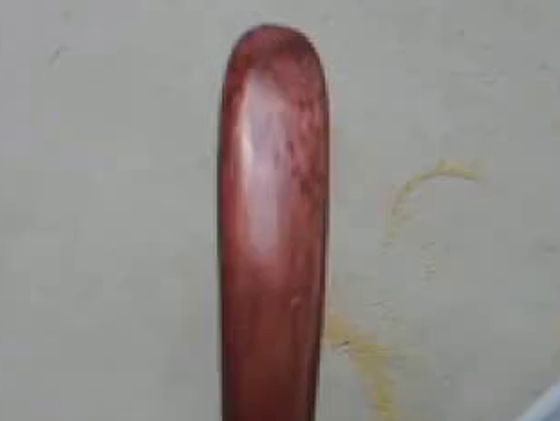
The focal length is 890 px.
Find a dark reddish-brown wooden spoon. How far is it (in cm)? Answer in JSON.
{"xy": [275, 123], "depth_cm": 9.3}
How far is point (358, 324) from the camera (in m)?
0.319
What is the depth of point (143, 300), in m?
0.282
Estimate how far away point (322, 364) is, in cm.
30.8
